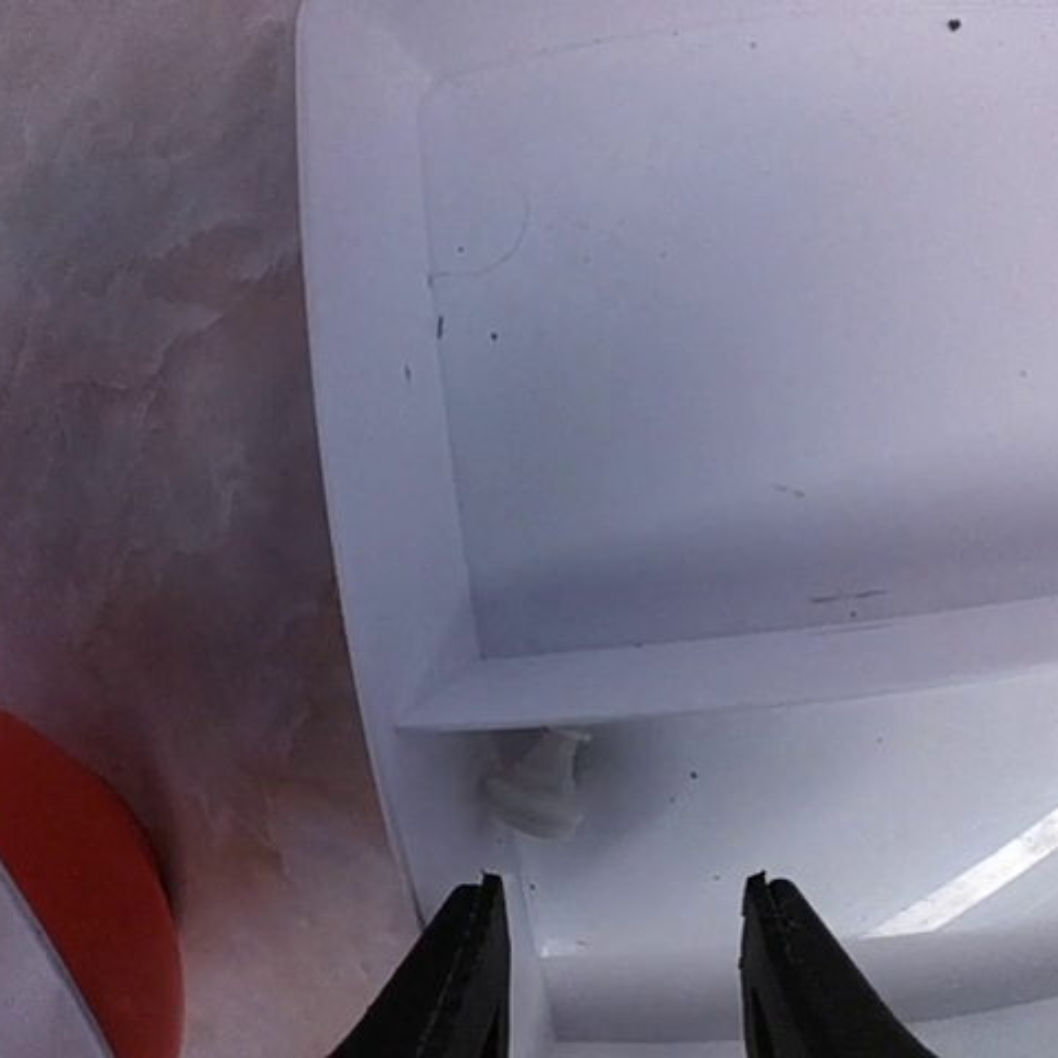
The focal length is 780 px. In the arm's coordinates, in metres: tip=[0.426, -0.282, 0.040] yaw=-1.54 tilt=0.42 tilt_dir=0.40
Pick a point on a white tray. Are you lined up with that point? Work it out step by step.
White tray: pixel (838, 362)
Going straight down, the gripper lands at: (648, 827)
Gap right in the picture ≈ 0.030 m
Gap up in the picture ≈ 0.073 m
Picture right, in the arm's axes = (cos(yaw), sin(yaw)) = (cos(-1.54), sin(-1.54)) = (0.031, -1.000)
Picture up, in the arm's axes = (-sin(yaw), cos(yaw)) = (1.000, 0.031)
Move = gap right × picture right + gap up × picture up = 0.030 × (0.031, -1.000) + 0.073 × (1.000, 0.031) = (0.074, -0.028) m
Goal = tip + move = (0.426, -0.282) + (0.074, -0.028) = (0.500, -0.310) m
Distance to move = √(0.074² + (-0.028)²) = 0.079 m
Lined up (within 0.02 m)? 0.079 ≥ 0.02, so no
